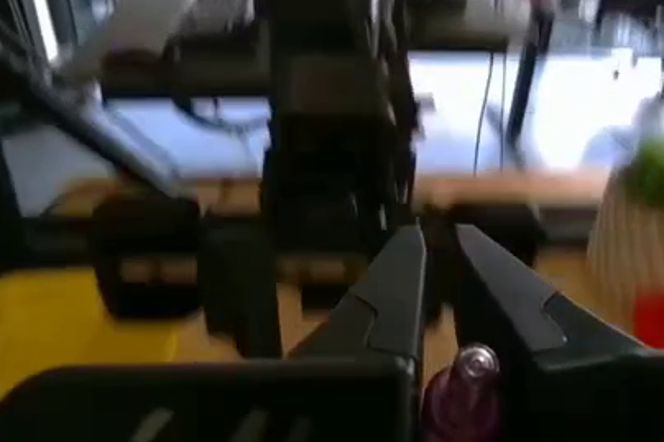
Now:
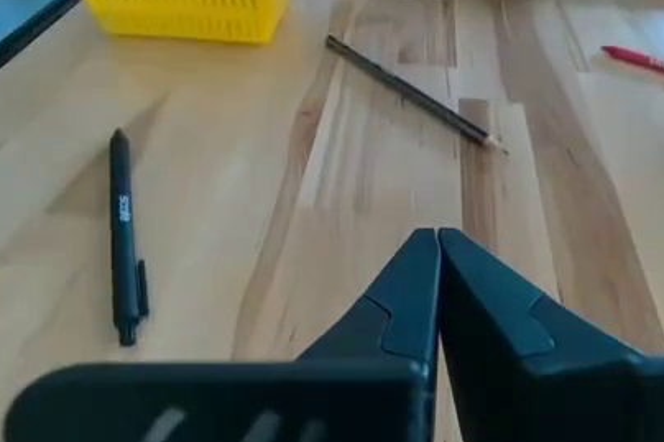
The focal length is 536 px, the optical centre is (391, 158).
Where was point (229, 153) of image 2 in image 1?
out of view
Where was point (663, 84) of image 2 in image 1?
hidden
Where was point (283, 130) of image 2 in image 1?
out of view
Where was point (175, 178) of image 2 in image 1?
out of view
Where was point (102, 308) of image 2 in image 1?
out of view
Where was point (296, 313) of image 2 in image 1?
out of view
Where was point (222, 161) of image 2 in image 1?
out of view
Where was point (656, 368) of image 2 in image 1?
on the gripper
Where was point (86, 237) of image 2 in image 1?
out of view
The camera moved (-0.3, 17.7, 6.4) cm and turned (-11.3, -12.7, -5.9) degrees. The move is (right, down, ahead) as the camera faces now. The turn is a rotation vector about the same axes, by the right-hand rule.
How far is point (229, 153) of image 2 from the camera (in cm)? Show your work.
Match in image 1: out of view, so can't triangulate
Depth by eye ~ 30.8 cm
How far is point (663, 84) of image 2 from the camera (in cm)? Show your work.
Match in image 1: hidden, so can't triangulate
Depth by eye ~ 38.7 cm
